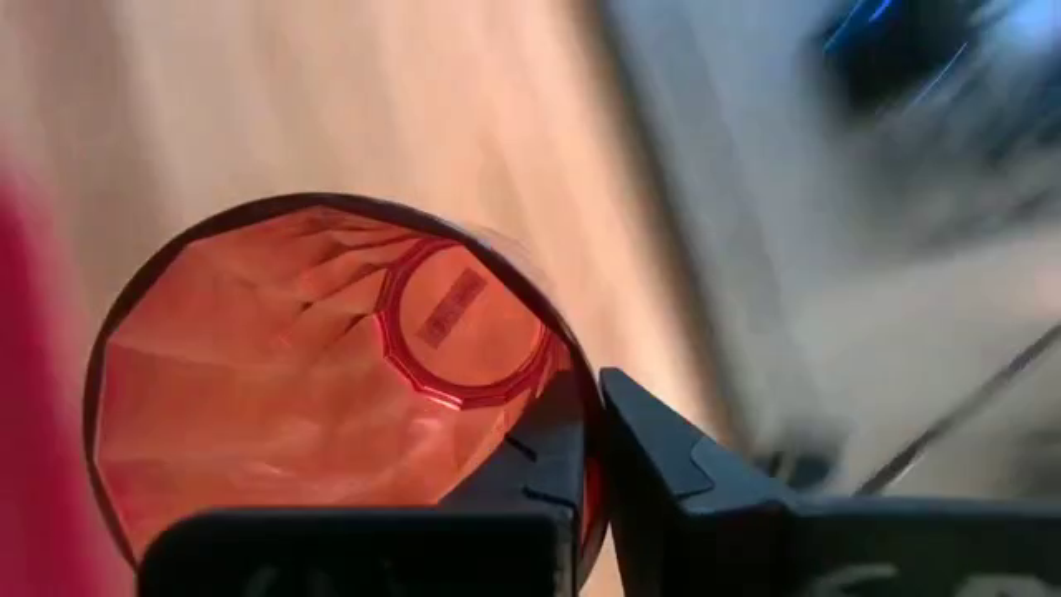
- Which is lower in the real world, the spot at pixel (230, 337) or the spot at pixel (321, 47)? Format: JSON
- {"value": "spot at pixel (321, 47)"}
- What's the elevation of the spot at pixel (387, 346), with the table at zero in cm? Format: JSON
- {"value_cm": 15.6}
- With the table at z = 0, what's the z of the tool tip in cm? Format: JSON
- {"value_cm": 20.9}
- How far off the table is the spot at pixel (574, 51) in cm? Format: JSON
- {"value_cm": 0.0}
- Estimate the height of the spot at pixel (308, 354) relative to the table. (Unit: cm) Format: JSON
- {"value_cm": 14.7}
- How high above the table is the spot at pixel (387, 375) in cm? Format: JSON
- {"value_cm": 15.4}
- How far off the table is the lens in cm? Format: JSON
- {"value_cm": 29.4}
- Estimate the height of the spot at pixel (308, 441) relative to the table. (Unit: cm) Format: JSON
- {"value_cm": 14.4}
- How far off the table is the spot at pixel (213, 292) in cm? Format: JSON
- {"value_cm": 15.0}
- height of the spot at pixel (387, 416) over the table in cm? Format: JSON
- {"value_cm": 15.4}
